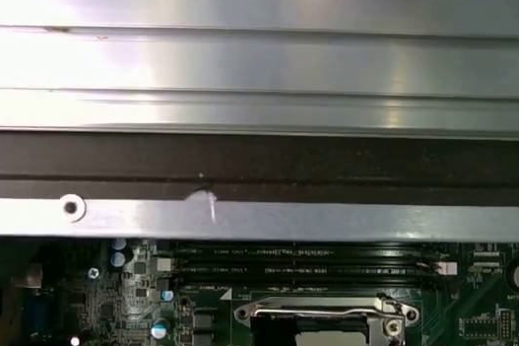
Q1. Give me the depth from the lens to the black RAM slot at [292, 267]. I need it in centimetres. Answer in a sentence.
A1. The depth is 21.5 cm.

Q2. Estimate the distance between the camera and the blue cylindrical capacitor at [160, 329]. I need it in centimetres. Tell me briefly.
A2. Looks like 20.5 cm.

